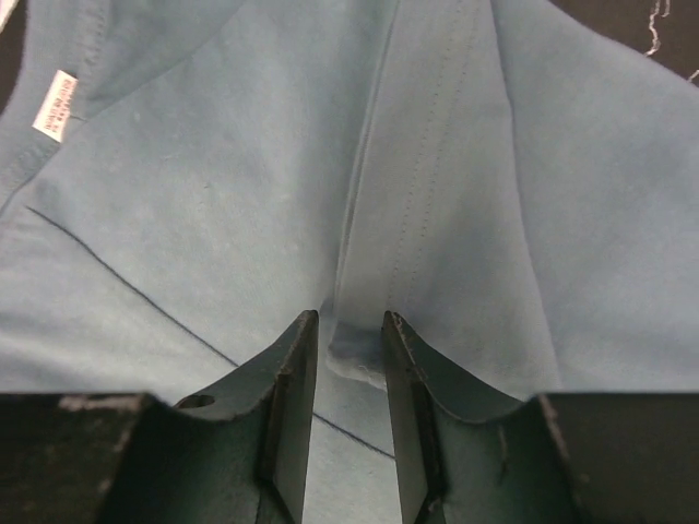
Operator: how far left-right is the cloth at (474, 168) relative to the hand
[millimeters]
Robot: Should be 41mm right.
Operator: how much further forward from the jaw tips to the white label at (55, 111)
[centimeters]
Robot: Roughly 7.4cm.
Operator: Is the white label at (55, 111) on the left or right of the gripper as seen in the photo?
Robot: My answer: left.
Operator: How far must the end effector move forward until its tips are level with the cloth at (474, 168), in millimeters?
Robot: Roughly 33mm ahead of the tips.
